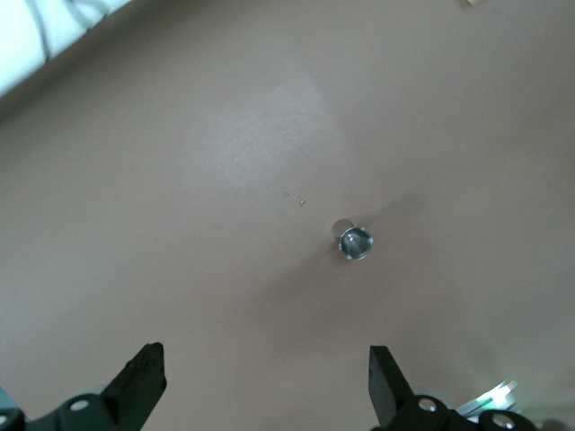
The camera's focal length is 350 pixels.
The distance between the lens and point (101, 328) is 63.1 cm.
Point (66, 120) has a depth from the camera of 57.7 cm.
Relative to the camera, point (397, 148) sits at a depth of 59.4 cm.
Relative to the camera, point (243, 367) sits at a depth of 64.6 cm.
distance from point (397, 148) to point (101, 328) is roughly 61.8 cm
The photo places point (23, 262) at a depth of 61.1 cm.
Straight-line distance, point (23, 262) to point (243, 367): 43.6 cm.
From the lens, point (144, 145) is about 58.6 cm away.
